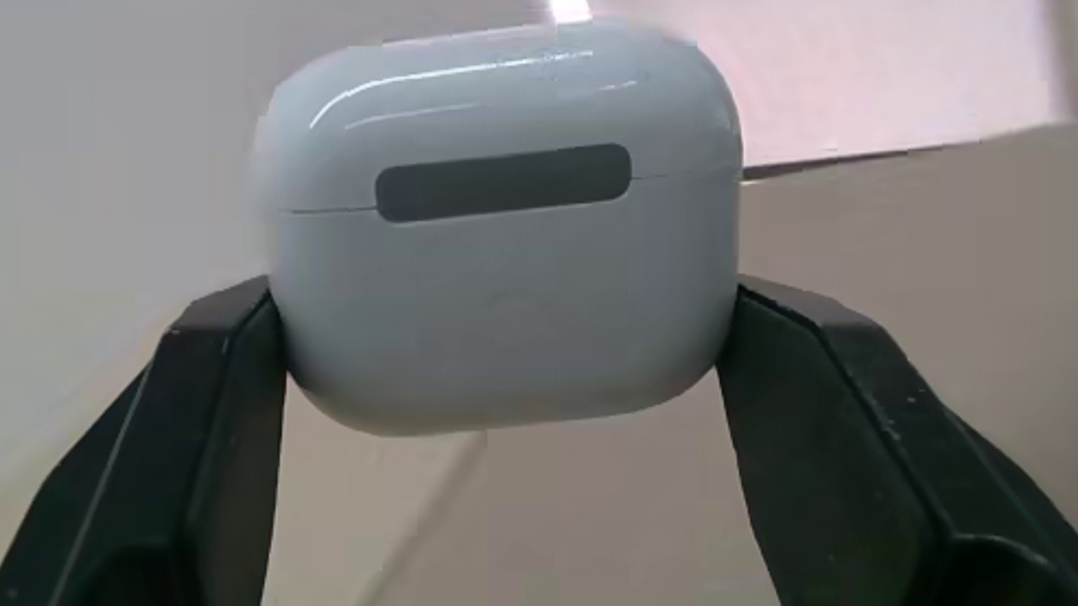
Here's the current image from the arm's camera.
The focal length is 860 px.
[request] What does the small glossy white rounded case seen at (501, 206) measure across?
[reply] The small glossy white rounded case seen at (501, 206): about 4.6 centimetres.
